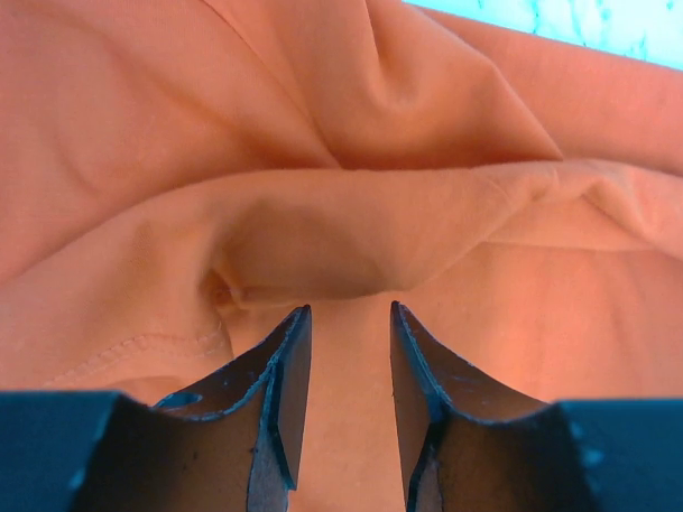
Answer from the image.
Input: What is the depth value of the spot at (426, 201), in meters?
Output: 0.143 meters
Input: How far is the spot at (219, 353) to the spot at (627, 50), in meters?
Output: 0.186 meters
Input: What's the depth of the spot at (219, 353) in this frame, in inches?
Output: 5.9 inches
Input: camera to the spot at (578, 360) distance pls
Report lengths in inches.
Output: 7.4 inches
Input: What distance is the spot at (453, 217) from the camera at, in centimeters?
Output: 14.5 centimeters
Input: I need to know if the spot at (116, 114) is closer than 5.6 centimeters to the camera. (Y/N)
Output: N
